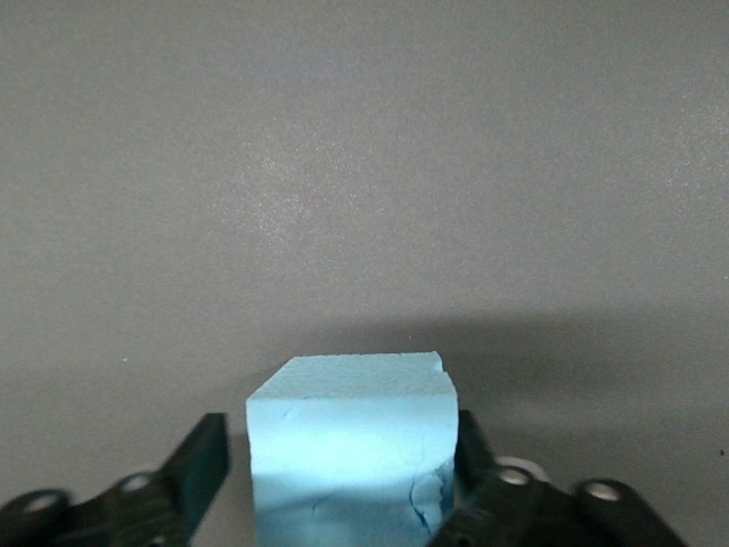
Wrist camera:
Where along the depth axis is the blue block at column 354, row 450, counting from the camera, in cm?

Approximately 11 cm.

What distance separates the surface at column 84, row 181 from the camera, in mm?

Approximately 181 mm.

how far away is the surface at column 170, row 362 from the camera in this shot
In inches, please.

Approximately 7 in.

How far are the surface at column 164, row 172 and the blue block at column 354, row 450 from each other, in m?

Approximately 0.13 m.

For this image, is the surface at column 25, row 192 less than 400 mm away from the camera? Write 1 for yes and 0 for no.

1

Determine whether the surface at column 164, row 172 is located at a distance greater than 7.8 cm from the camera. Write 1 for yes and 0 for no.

1

